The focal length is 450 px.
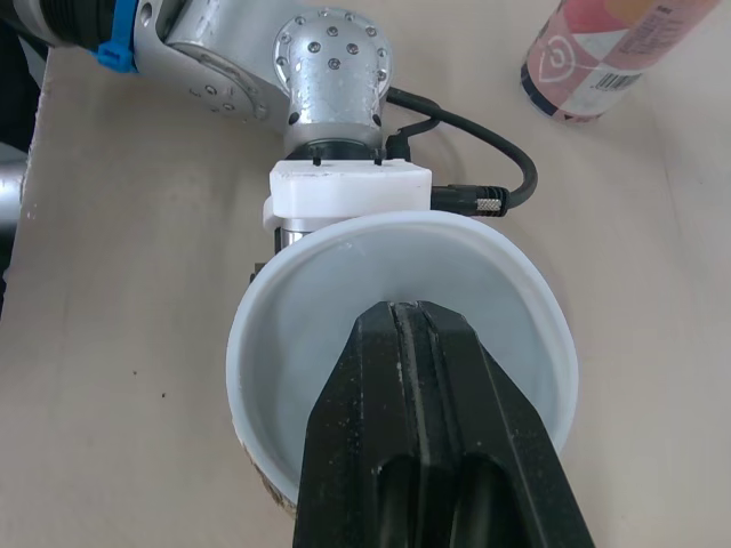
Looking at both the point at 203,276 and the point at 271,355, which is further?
the point at 203,276

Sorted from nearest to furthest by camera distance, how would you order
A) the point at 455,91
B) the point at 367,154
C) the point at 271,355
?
1. the point at 271,355
2. the point at 367,154
3. the point at 455,91

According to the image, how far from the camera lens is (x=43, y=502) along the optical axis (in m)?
0.183

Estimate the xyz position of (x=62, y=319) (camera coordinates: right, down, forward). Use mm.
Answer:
(-140, 19, 201)

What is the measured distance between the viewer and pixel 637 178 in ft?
0.868

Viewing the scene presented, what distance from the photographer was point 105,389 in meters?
0.196

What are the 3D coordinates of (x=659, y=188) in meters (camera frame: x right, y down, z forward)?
(0.176, -0.053, 0.265)

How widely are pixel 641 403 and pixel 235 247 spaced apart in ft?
0.729

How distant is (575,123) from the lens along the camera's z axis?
269mm

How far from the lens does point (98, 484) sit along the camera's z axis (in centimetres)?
18.7

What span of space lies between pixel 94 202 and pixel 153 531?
15.4 cm

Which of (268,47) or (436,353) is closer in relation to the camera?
(436,353)

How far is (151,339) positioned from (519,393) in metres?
0.185

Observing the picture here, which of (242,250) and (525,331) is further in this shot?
(242,250)

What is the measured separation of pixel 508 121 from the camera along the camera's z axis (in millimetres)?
261

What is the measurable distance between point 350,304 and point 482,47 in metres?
0.241

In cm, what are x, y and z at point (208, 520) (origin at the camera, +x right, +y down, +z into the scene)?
(-6.9, 10.4, 18.9)

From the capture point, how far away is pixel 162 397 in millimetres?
199

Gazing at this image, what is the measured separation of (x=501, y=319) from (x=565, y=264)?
16.6 cm

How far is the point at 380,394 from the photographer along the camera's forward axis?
6.3 cm

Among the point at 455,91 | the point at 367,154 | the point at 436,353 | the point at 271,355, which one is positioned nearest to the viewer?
the point at 436,353

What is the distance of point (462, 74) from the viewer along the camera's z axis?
265 mm

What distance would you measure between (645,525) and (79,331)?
0.926 feet
